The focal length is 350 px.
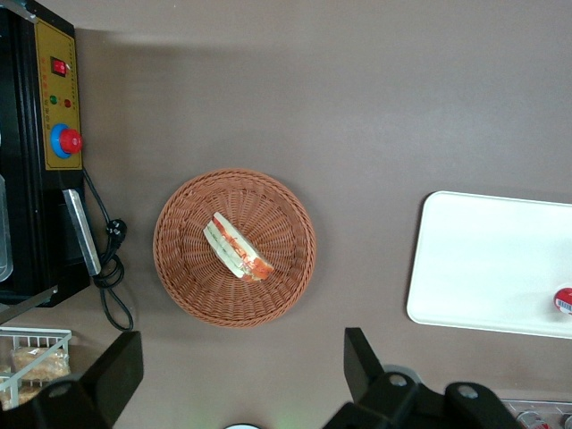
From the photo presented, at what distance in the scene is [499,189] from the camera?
64.9 cm

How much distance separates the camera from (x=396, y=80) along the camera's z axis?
624mm

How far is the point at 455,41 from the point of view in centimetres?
61.2

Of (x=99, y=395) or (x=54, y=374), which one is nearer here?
(x=99, y=395)

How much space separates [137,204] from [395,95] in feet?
1.732

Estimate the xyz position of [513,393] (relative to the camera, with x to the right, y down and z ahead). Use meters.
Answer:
(0.466, 0.362, 0.714)

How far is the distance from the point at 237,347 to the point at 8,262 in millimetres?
431

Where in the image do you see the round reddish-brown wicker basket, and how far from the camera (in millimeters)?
(183, 269), 664 millimeters

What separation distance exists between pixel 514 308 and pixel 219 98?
0.702m

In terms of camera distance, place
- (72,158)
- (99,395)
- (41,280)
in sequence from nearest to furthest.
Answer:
(99,395), (41,280), (72,158)

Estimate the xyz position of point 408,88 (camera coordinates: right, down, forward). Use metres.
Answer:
(0.219, -0.236, 0.626)

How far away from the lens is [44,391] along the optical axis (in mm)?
100

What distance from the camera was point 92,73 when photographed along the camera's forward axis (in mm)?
634

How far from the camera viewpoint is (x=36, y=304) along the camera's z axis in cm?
54.0

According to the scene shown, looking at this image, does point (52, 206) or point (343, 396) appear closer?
point (52, 206)

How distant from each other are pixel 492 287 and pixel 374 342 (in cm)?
25.5

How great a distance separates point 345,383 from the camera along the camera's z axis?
720 mm

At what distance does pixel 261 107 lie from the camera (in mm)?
637

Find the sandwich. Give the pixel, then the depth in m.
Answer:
(239, 248), 0.570 m
